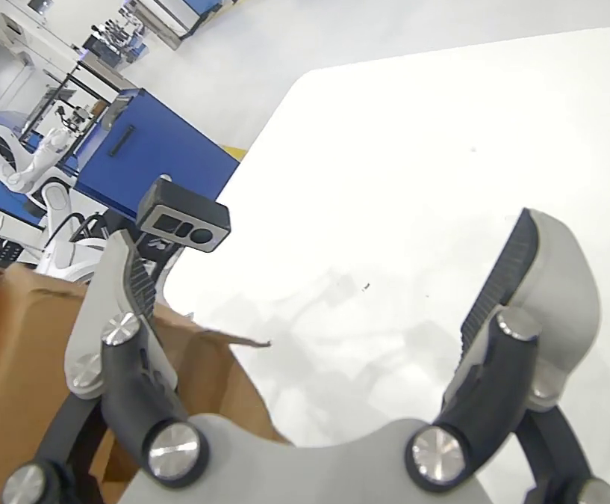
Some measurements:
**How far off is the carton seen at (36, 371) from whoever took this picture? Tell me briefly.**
0.126 m from the camera.

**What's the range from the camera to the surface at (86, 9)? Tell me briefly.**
4.877 m or so.

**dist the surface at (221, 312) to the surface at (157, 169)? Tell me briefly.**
0.943 m

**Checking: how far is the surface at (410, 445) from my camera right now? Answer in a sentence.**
The surface at (410, 445) sits about 0.060 m away.

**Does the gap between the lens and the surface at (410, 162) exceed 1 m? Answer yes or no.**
no

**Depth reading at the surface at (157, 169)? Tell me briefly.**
Looks like 1.323 m.

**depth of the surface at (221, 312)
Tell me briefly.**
0.579 m or so.

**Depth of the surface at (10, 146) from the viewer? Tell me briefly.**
1.963 m.

